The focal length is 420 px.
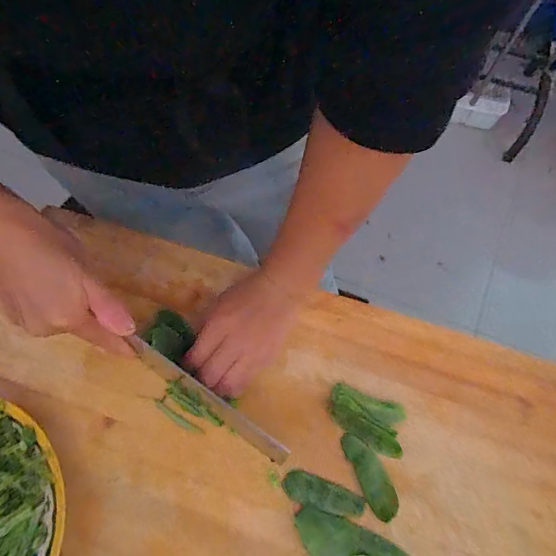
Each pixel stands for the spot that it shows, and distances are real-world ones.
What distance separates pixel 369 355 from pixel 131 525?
0.801 ft

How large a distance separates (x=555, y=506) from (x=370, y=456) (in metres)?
0.146

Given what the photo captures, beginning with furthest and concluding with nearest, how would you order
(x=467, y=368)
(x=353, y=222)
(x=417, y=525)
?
1. (x=467, y=368)
2. (x=417, y=525)
3. (x=353, y=222)

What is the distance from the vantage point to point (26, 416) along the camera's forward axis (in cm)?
33.5

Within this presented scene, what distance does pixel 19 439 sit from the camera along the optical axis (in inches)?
12.92

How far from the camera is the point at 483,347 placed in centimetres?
37.6

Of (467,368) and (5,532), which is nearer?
(5,532)

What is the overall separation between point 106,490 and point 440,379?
0.300 m

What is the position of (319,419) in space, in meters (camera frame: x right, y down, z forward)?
(0.036, 0.122, 0.362)

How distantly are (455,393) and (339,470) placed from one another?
0.121m

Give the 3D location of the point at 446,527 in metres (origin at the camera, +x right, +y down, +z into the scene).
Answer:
(0.133, 0.197, 0.331)

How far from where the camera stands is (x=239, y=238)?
1.581ft

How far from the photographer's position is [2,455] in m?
0.315

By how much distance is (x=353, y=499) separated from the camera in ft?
1.107

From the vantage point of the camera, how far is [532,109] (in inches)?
47.35

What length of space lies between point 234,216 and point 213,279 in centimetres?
10.1

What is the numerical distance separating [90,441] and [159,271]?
0.162 m

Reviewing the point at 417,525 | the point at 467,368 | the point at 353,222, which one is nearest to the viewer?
the point at 353,222

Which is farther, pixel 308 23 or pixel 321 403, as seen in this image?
pixel 321 403

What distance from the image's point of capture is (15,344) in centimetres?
38.4

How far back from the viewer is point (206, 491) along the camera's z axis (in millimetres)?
346

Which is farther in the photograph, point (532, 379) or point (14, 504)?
point (532, 379)

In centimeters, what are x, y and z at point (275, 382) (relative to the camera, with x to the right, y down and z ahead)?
(-0.2, 9.3, 37.3)
